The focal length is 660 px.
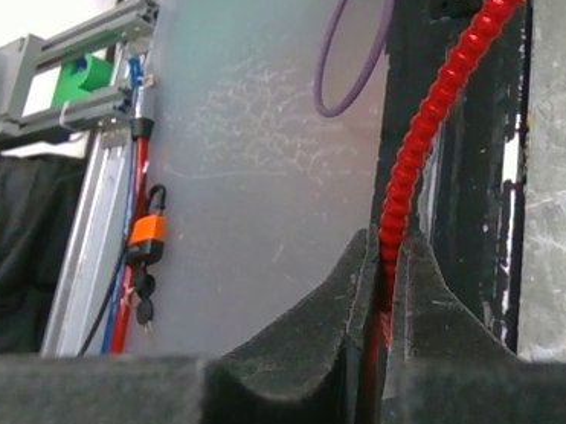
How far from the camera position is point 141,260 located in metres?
0.678

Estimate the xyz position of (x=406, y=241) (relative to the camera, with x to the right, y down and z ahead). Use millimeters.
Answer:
(24, 6, 130)

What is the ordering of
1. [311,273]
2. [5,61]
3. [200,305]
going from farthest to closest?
[5,61] → [200,305] → [311,273]

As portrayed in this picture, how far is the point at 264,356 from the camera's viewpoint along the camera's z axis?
0.271 feet

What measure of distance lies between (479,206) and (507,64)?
4.03 inches

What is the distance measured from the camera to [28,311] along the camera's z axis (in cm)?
94.0

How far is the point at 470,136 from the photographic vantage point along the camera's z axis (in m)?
0.443

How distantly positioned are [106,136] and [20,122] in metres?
0.194

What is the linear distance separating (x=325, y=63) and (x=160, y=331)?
0.948ft

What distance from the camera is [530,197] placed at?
399mm

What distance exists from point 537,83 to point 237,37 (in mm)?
362

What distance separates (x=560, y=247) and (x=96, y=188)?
0.586 metres

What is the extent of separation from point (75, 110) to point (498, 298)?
622 mm

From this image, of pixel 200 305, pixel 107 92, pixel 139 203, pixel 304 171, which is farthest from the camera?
pixel 107 92

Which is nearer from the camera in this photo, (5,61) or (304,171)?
(304,171)

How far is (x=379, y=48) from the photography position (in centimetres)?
51.0

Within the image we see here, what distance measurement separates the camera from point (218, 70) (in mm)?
698

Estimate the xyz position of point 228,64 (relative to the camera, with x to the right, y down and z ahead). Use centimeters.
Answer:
(-5.4, -15.0, 68.9)

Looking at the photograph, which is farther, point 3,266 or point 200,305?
point 3,266

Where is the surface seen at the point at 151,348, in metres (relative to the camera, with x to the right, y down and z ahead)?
(-0.116, 0.124, 0.655)

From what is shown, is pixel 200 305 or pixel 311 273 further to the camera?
pixel 200 305

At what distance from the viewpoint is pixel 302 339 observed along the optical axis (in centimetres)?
8.8

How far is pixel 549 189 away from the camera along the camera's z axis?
0.390 metres
